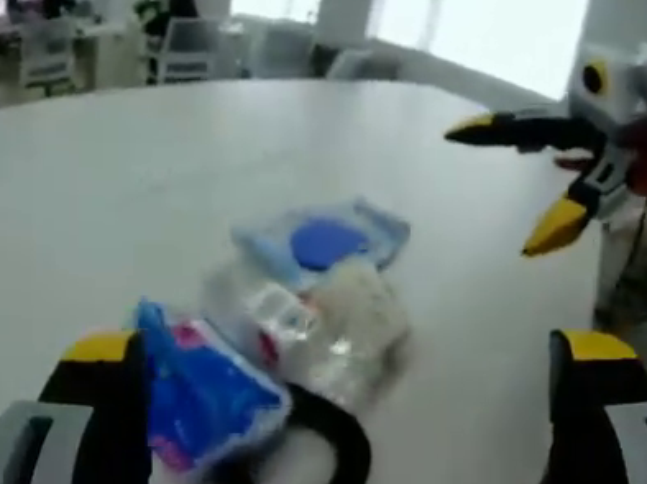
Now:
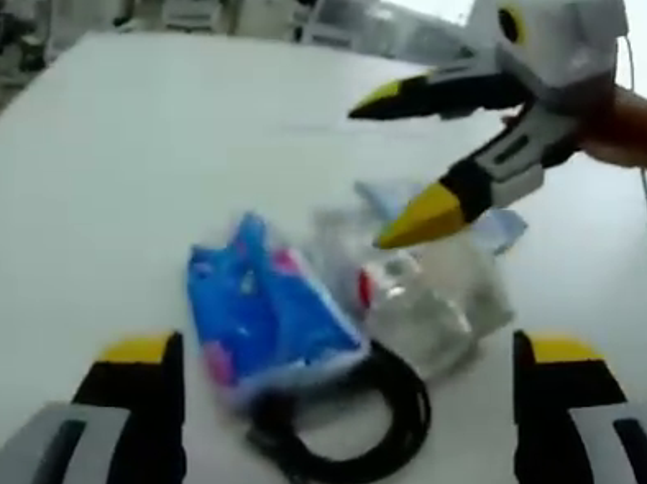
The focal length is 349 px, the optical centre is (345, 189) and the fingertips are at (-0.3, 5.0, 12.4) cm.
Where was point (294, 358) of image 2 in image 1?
[229, 431]
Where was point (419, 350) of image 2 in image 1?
[336, 385]
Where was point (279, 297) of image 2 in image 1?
[195, 376]
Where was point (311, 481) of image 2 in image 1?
out of view
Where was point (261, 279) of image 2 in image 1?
[173, 363]
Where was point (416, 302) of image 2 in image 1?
[320, 342]
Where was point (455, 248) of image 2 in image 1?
[347, 277]
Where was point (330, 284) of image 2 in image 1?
[238, 346]
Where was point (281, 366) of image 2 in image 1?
[222, 442]
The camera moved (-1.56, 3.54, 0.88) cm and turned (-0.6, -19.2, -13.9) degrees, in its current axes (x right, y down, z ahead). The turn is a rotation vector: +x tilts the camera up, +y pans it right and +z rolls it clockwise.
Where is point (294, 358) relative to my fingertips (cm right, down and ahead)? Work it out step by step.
Same point in image 1: (229, 431)
Lens distortion: too large to triangulate
Depth by eye ≈ 16.5 cm
Right of the camera ≈ -2.7 cm
Down from the camera ≈ 8.8 cm
Offset = (right, down, depth) − fingertips = (-2.7, 8.8, 16.5) − (-0.3, 5.0, 12.4) = (-2.4, 3.8, 4.1) cm
If I closed now, would that point be between the fingertips? no
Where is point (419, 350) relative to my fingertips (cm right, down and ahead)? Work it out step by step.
Same point in image 1: (336, 385)
Lens distortion: too large to triangulate
Depth by eye ≈ 23.1 cm
Right of the camera ≈ 5.4 cm
Down from the camera ≈ 11.7 cm
Offset = (right, down, depth) − fingertips = (5.4, 11.7, 23.1) − (-0.3, 5.0, 12.4) = (5.7, 6.7, 10.7) cm
If I closed now, would that point be between the fingertips? no
